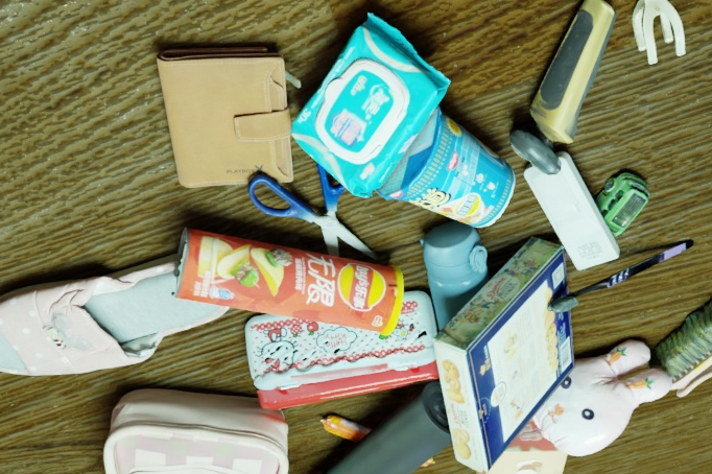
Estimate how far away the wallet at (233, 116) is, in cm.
85.4
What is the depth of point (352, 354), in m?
0.995
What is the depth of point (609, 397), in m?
1.068
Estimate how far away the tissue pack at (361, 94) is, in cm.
82.6
